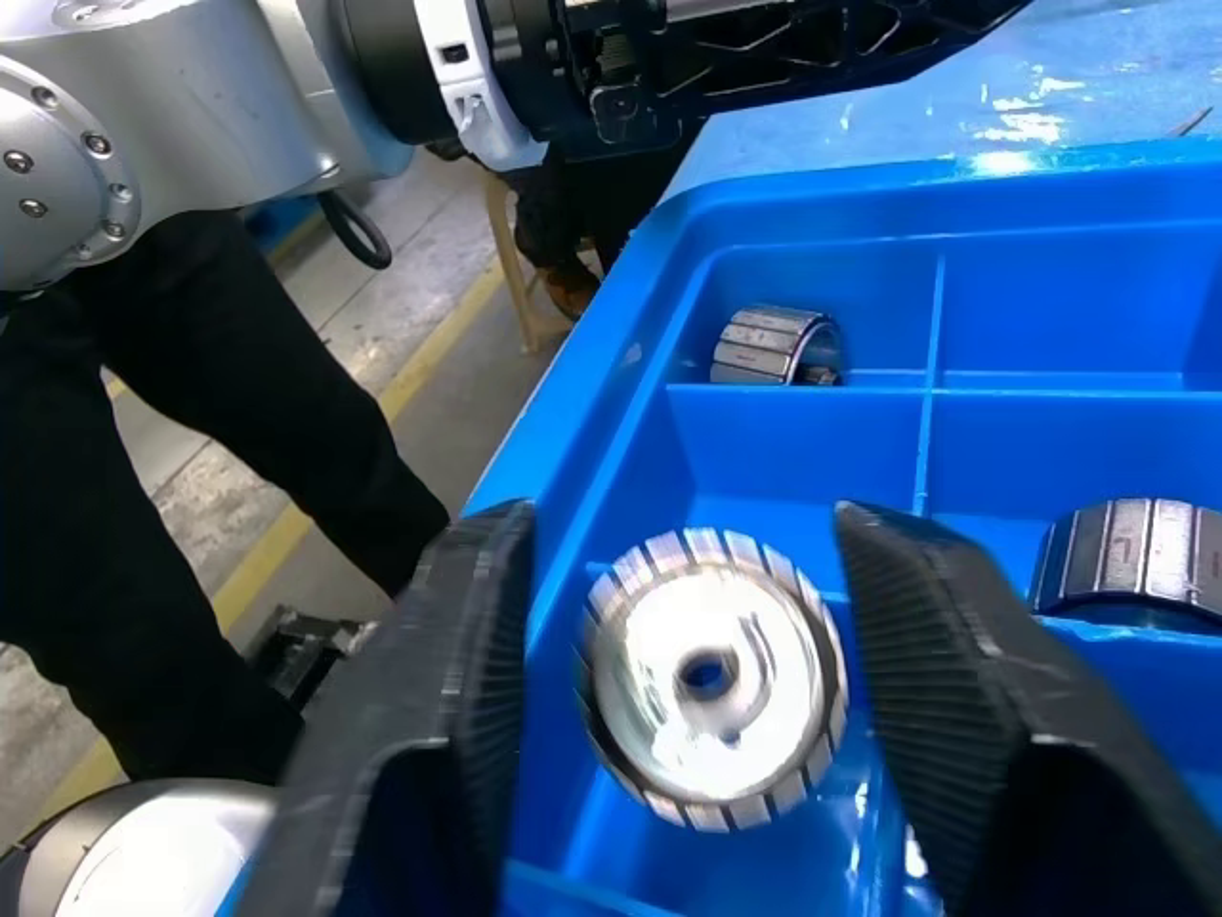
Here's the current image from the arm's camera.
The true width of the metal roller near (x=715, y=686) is 3.4 cm.
